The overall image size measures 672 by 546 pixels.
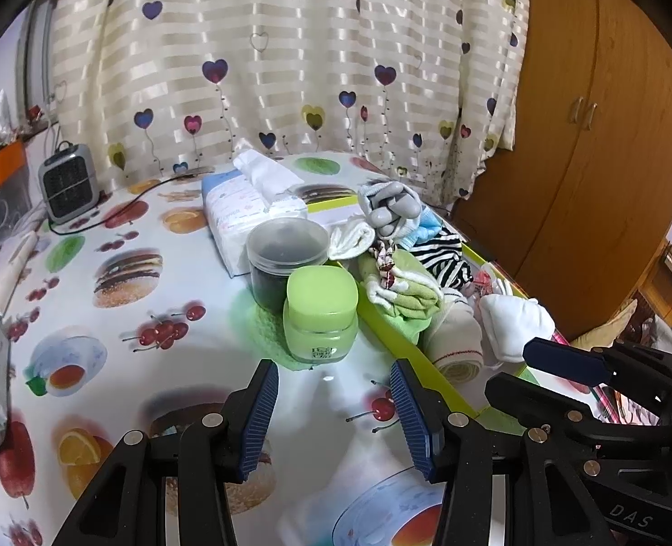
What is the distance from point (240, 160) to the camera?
31.3cm

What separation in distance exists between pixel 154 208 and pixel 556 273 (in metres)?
1.112

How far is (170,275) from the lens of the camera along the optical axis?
26.0cm

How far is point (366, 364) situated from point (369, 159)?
74.3cm

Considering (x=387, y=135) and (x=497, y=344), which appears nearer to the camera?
(x=497, y=344)

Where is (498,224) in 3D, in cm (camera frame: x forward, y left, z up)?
(93.7, -62.3, 19.6)

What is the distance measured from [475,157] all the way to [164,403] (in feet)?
3.437

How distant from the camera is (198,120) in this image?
0.526 m

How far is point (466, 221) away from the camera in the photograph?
3.518 feet

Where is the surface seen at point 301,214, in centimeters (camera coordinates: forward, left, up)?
(26.1, 3.3, 5.5)

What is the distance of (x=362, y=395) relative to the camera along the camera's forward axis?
19.1cm

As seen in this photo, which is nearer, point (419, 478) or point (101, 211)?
point (419, 478)

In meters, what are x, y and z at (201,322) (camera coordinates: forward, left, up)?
(0.221, 0.117, -0.042)

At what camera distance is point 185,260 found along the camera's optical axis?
28.0 centimetres

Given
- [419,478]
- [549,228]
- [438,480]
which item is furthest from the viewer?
[549,228]

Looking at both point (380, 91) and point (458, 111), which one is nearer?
point (380, 91)

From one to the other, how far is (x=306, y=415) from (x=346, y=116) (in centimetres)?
69.8

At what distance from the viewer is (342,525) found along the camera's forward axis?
0.383 feet

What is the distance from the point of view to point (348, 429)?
0.170 meters

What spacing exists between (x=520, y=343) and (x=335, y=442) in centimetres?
16.3

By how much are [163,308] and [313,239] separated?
0.512 ft

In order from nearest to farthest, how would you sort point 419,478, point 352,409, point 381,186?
point 419,478 < point 352,409 < point 381,186

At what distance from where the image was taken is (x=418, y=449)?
0.071 m
